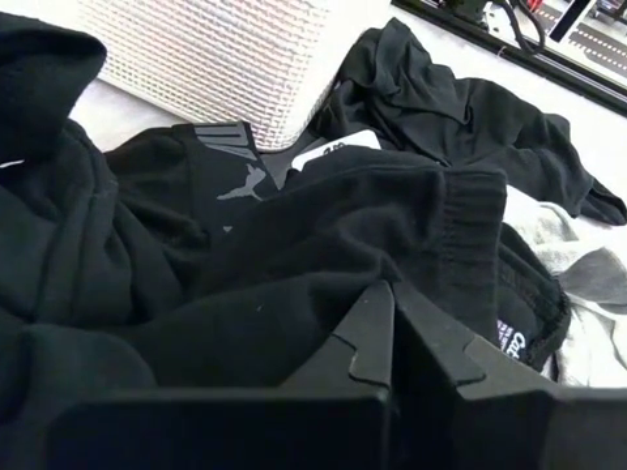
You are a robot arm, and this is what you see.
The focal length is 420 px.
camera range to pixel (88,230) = 11.4 cm.
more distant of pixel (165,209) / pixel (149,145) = Pixel (149,145).
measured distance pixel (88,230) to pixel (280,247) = 5.0 cm.
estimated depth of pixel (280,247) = 12.4 cm.
